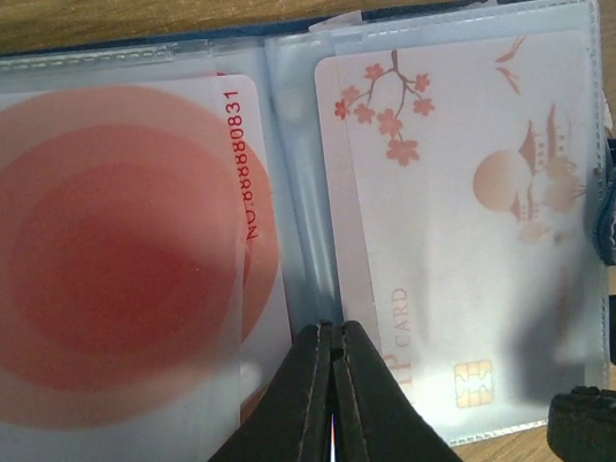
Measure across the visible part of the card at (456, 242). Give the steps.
True size ≈ 5.4 cm
Opposite edges: (337, 255), (588, 228)
Size in pixels = sqrt((588 - 337)^2 + (255 - 228)^2) = 252 px
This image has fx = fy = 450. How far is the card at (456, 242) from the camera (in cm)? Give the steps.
Distance from the camera = focal length * true size / size in pixels = 450 * 5.4 / 252 = 9.6 cm
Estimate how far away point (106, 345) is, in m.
0.08
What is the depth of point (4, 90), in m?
0.07
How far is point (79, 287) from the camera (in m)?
0.07
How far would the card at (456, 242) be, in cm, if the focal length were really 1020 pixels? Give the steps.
Distance from the camera = focal length * true size / size in pixels = 1020 * 5.4 / 252 = 21.9 cm
